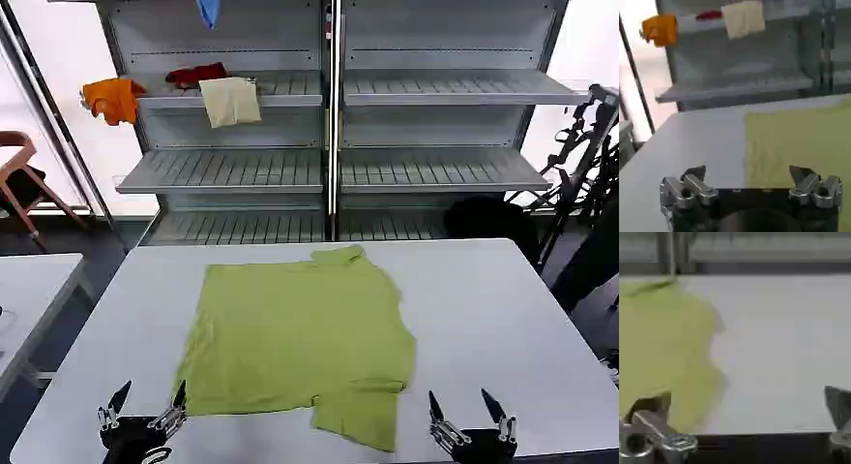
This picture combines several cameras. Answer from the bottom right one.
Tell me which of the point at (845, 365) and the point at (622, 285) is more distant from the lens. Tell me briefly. It's the point at (622, 285).
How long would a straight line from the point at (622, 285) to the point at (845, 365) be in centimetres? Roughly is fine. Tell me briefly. ~31 cm
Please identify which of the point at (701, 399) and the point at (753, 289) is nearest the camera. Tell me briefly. The point at (701, 399), it seems.
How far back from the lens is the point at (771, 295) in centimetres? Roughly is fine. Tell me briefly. About 51 cm from the camera.
